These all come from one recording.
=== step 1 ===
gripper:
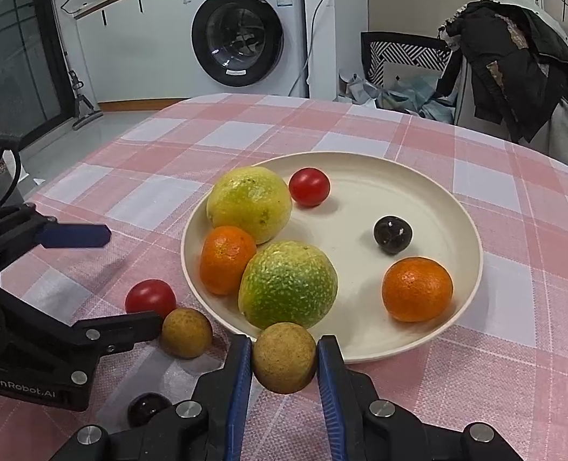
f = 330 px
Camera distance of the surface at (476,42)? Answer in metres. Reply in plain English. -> Around 0.904 metres.
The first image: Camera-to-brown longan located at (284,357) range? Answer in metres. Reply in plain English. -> About 0.108 metres.
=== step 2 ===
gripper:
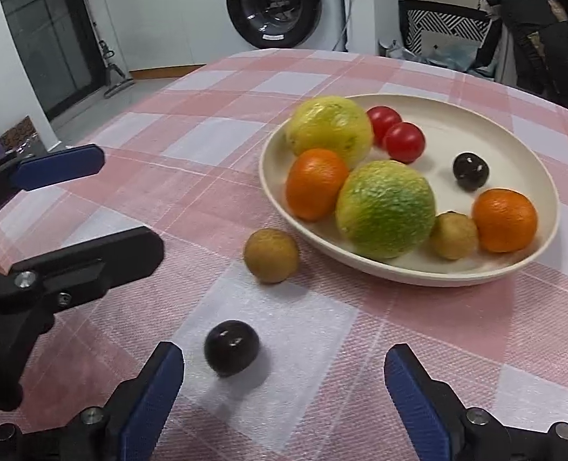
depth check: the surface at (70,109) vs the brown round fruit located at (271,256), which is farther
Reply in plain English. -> The surface at (70,109).
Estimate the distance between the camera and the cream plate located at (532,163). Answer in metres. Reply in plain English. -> It's about 0.189 metres away.
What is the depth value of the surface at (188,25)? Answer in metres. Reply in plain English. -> Depth: 1.828 metres.
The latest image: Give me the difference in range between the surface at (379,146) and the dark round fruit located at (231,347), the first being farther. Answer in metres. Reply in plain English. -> My estimate is 0.115 metres.
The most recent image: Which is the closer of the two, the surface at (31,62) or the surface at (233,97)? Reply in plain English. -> The surface at (233,97) is in front.
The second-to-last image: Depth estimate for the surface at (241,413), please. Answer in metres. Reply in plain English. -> Its depth is about 0.082 metres.
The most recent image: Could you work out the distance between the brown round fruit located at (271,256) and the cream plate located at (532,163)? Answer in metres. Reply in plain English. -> Around 0.201 metres, point to point.
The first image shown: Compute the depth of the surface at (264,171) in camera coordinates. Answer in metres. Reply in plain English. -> It's roughly 0.222 metres from the lens.
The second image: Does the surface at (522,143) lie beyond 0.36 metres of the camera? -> no
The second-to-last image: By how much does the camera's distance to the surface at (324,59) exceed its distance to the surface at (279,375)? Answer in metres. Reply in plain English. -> Roughly 1.271 metres farther from the camera.
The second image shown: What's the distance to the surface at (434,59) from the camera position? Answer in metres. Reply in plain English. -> Estimated at 1.592 metres.
